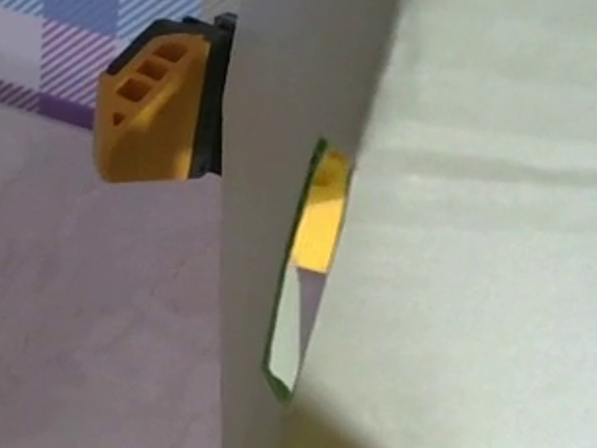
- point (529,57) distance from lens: 61 millimetres
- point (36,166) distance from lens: 737 millimetres
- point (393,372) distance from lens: 68 millimetres
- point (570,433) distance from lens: 78 millimetres
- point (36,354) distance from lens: 540 millimetres
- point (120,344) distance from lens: 567 millimetres
